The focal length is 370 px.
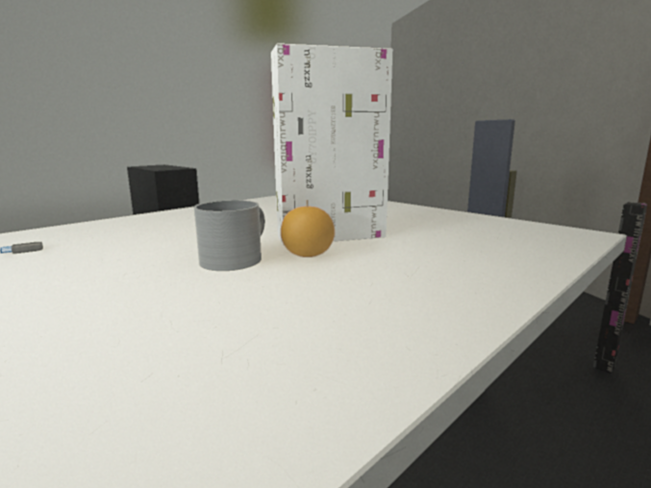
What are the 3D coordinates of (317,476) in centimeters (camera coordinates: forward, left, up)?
(19.9, 0.4, -12.1)

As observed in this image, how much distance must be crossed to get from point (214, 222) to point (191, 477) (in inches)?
12.66

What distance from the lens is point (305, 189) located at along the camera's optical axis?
0.588m

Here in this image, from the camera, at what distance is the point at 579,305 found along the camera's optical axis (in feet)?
8.027

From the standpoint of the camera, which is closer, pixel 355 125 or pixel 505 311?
pixel 505 311

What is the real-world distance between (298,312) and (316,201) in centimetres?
26.1

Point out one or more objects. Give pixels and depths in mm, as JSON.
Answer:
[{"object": "box", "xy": [333, 134], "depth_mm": 577}, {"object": "mug", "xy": [229, 234], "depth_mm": 478}, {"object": "plug", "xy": [22, 248], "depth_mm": 564}]

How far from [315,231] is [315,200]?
4.11 inches

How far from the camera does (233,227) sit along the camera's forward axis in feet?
1.566

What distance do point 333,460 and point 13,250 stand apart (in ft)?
2.000

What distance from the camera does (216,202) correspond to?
54.3 centimetres

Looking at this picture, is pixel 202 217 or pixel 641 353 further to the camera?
pixel 641 353

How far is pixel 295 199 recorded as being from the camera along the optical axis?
588 mm

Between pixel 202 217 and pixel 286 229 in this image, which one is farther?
pixel 286 229

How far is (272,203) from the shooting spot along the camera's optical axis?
0.992 m

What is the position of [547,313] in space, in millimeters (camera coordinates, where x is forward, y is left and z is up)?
(401, -230, -72)

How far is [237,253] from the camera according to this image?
0.489 m

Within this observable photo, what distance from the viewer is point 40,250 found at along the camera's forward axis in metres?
0.579
